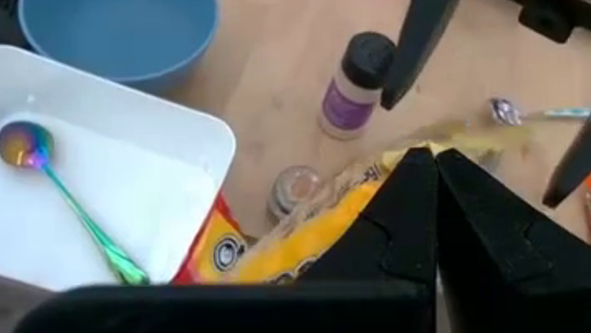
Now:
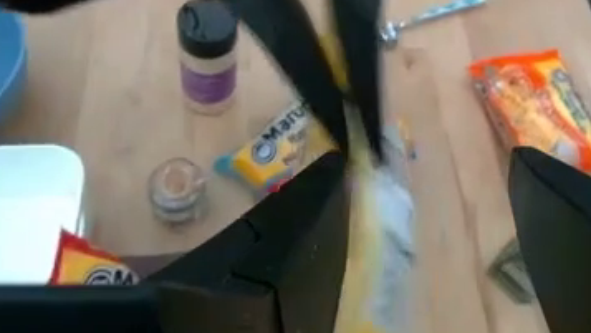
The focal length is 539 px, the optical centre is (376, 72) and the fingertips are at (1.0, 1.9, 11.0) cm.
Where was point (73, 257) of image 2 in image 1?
[218, 220]
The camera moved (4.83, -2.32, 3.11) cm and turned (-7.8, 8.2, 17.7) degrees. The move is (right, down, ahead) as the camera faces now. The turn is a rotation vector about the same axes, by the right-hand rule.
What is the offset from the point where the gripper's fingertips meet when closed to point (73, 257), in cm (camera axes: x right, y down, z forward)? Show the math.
Match in image 1: (218, 220)
Lens distortion: small
With the camera's turn undone = (218, 220) rotated by (7.8, -8.2, -17.7) degrees = (181, 202)
Shift in x = 181 − 73 = 108 px
Pixels from centre = 181 − 376 = -195 px
Depth = (focal length × move right − pixels from centre × move ahead) / shift = (539 × 4.83 − (-195) × 3.11) / 108 = (2603.37 − (-606.45)) / 108 = 3209.82 / 108 = 29.7 cm
Right of the camera ≈ -16.9 cm
Down from the camera ≈ 10.3 cm
From the fingertips = (right, down, depth) − fingertips = (-16.9, 10.3, 29.7) − (1.0, 1.9, 11.0) = (-17.9, 8.4, 18.7) cm
Between the fingers? no
